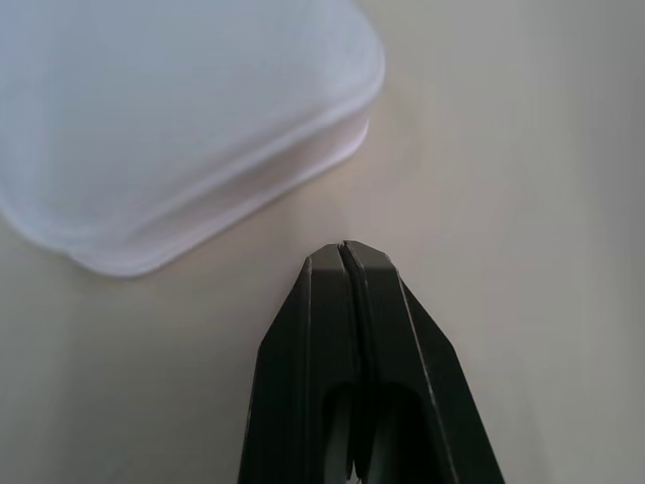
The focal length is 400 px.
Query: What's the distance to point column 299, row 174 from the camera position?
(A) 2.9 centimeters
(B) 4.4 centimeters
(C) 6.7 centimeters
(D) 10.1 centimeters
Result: (D)
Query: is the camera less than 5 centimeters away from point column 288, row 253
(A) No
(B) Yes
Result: (A)
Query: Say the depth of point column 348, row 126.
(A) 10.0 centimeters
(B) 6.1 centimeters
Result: (A)
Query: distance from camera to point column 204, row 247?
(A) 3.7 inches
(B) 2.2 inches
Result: (A)
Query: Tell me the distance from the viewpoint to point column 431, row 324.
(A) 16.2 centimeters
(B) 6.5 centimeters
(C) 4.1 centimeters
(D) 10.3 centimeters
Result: (B)
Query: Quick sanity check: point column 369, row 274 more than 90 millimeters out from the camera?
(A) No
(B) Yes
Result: (A)
